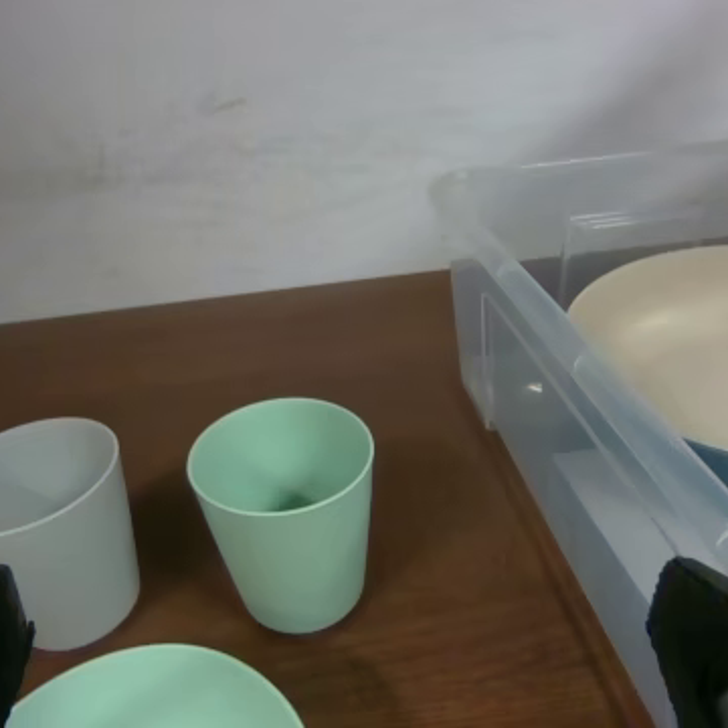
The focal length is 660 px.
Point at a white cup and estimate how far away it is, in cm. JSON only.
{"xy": [27, 502], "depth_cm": 31.1}
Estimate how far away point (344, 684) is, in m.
0.27
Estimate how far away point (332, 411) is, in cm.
29.4
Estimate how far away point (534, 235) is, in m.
0.42
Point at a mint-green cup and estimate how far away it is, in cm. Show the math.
Position in the image: (284, 456)
Opposite edges: (281, 399), (281, 629)
Size in the image = 629 − 399 = 230 px
Actual size ≈ 10.1 cm
Depth = focal length × actual size ÷ size in the image = 660 × 10.1 ÷ 230 = 29.0 cm
